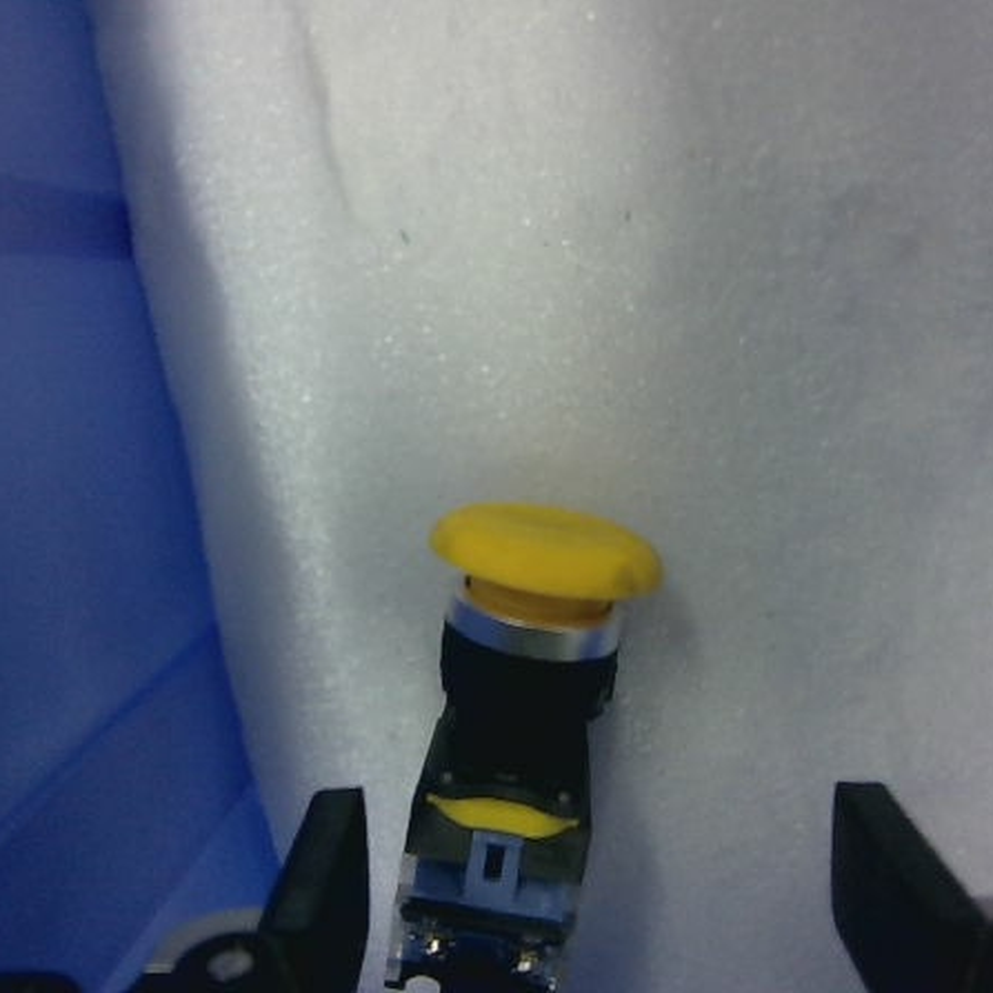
[request] How far to go forward till I'm level with the white foam liner near (798, 372)?
[reply] About 3.2 cm.
[request] Teleop question: on the wrist feed, do I drive up or down to aim at the white foam liner near (798, 372)?
[reply] It has to go up to point at the white foam liner near (798, 372).
[request] Tell me which way, left or right, the TCP should go for the white foam liner near (798, 372).
[reply] It's right for the white foam liner near (798, 372).
